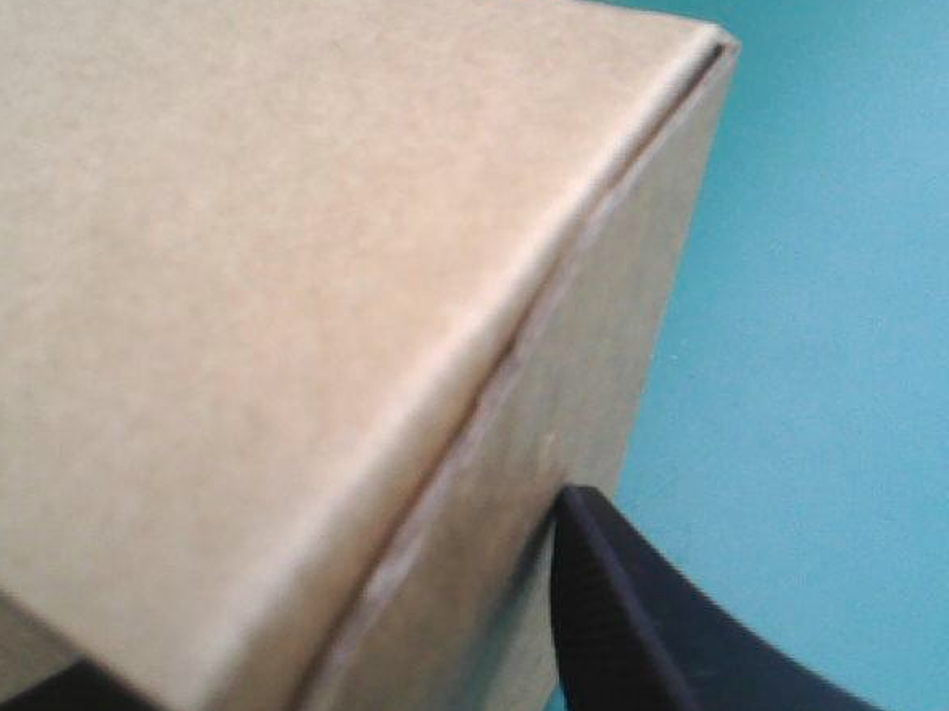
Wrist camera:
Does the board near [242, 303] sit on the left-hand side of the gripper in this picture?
yep
